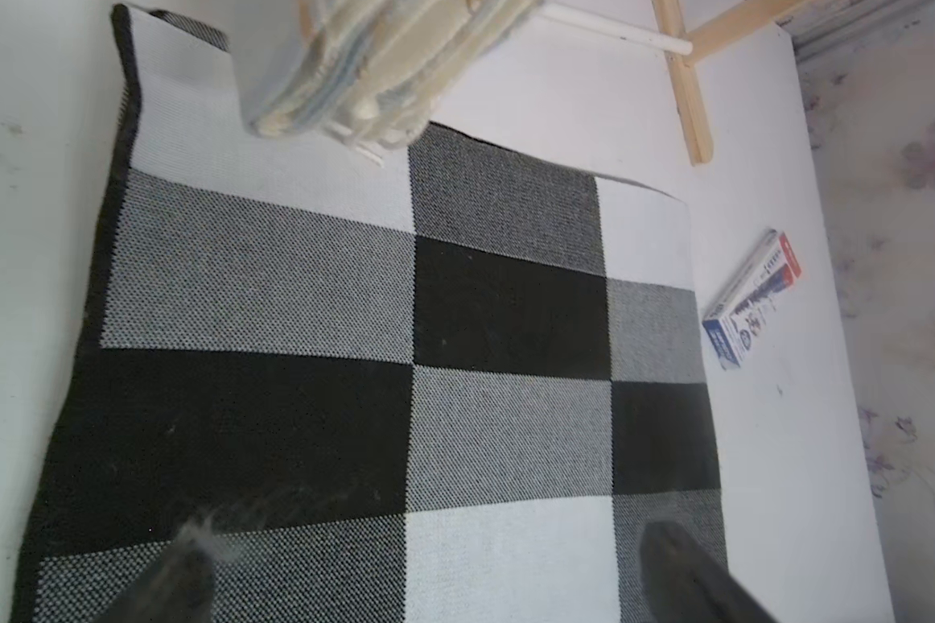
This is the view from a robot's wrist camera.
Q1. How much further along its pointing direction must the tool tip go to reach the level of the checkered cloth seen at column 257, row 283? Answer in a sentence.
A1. The along-axis distance from the fingertips to the checkered cloth seen at column 257, row 283 works out to 17.1 cm.

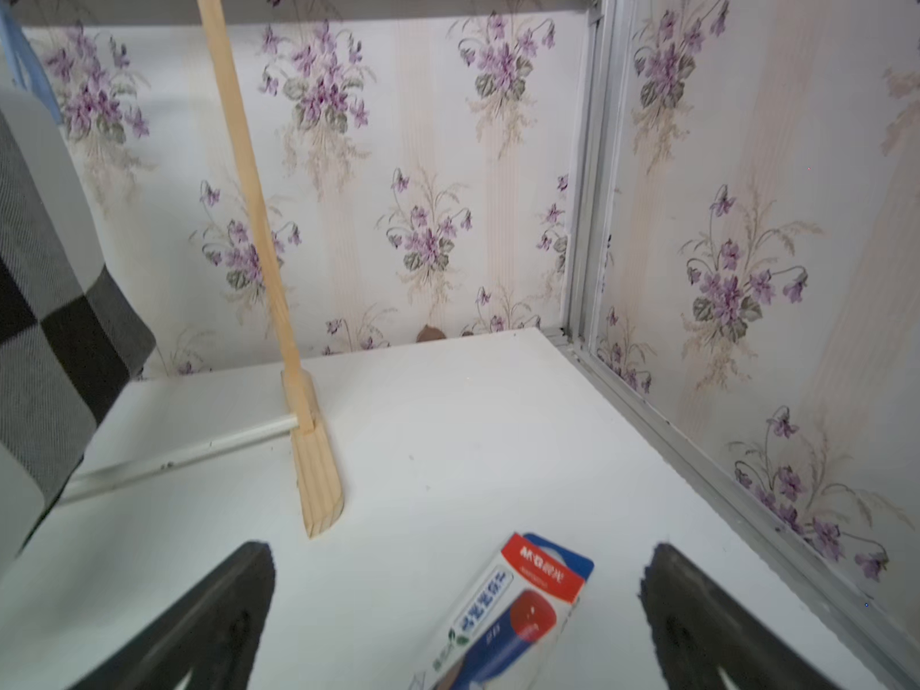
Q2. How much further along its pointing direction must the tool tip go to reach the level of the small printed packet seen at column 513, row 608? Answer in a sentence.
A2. The along-axis distance from the fingertips to the small printed packet seen at column 513, row 608 works out to 6.5 cm.

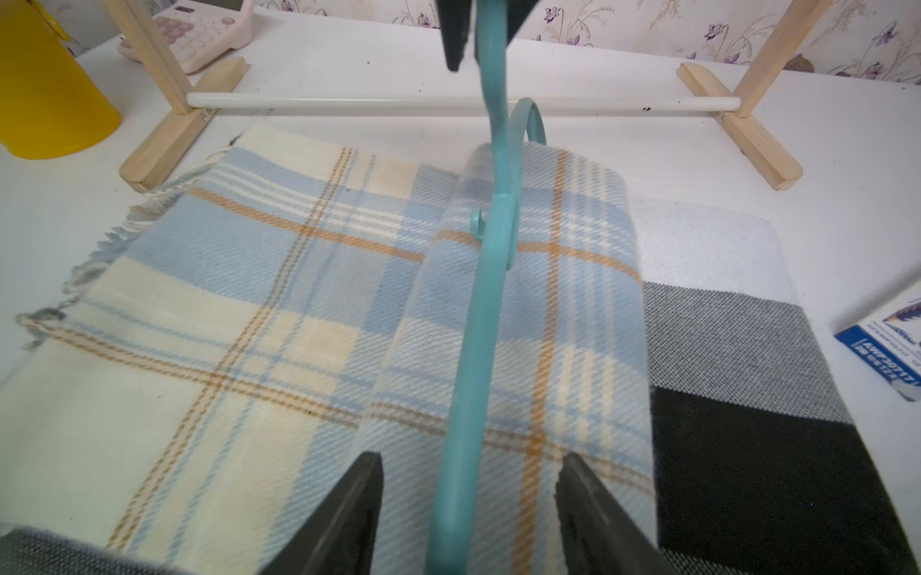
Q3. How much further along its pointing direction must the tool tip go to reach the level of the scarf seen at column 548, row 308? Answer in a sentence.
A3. The along-axis distance from the fingertips to the scarf seen at column 548, row 308 works out to 7.9 cm.

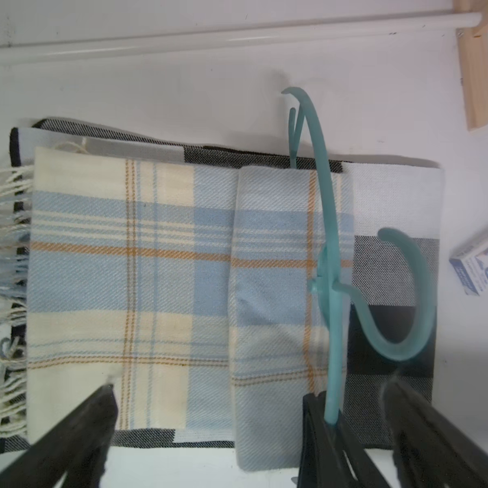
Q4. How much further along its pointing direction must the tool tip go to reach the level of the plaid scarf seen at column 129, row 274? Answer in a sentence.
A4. The along-axis distance from the fingertips to the plaid scarf seen at column 129, row 274 works out to 16.0 cm.

